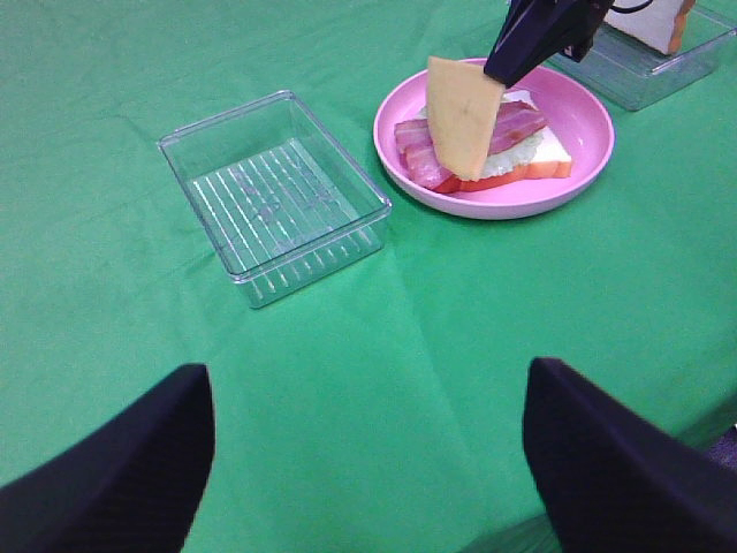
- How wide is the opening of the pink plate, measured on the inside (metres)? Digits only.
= 0.201
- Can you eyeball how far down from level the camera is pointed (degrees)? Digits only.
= 52
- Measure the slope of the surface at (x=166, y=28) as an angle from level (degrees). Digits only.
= 0
